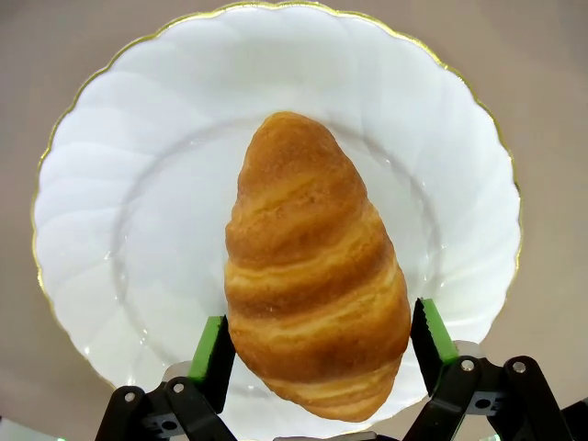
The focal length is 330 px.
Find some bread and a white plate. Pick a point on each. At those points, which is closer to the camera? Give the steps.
Bread: pixel (312, 265), depth ≈ 9.9 cm
White plate: pixel (110, 231), depth ≈ 12.1 cm
Compare the depths: 9.9 < 12.1
Answer: bread
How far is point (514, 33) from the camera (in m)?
0.102
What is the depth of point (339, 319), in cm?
10.0
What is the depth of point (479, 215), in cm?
12.4
